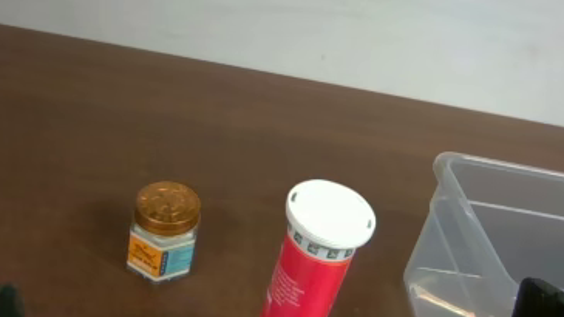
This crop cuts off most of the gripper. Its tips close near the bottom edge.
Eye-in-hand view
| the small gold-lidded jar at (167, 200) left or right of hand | Left. |
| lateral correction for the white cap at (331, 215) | Right. |
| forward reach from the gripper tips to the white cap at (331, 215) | 0.078m. |
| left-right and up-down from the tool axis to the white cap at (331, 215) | 0.022m to the right and 0.035m down. |
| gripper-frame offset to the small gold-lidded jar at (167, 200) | 0.063m to the left, 0.098m down and 0.182m forward. |
